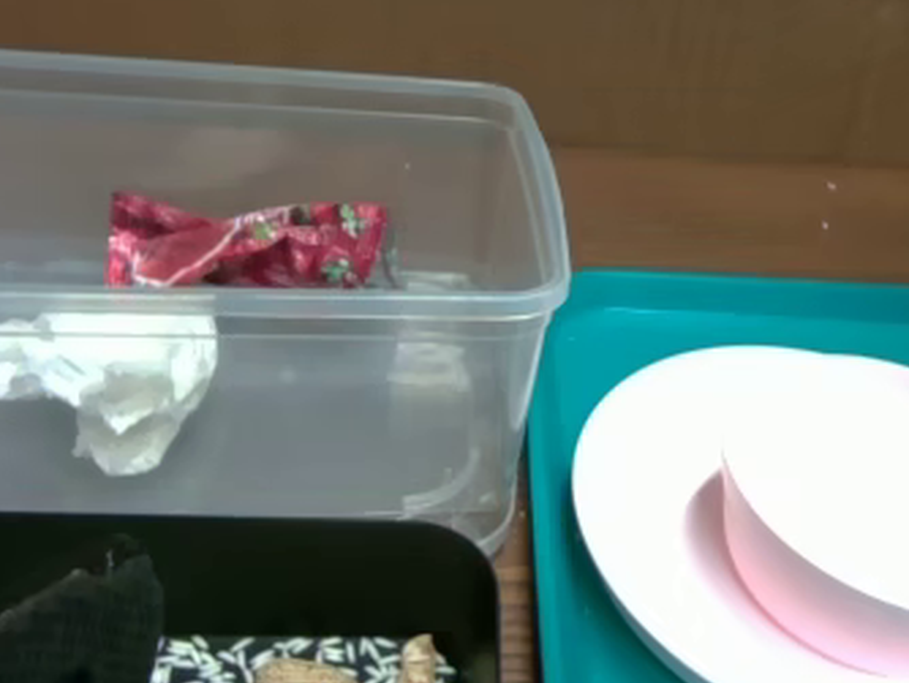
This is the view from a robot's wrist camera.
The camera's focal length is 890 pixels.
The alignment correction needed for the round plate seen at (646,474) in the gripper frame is 0.9 in to the right and 5.4 in down.
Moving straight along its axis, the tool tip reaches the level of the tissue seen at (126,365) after 5.4 in.
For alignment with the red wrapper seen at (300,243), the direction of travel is left.
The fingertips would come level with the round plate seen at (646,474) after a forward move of 7.5 in.
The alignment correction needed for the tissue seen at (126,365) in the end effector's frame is 5.0 in to the left and 2.3 in down.
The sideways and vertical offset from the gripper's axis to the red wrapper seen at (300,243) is 4.7 in to the left and 3.1 in down.
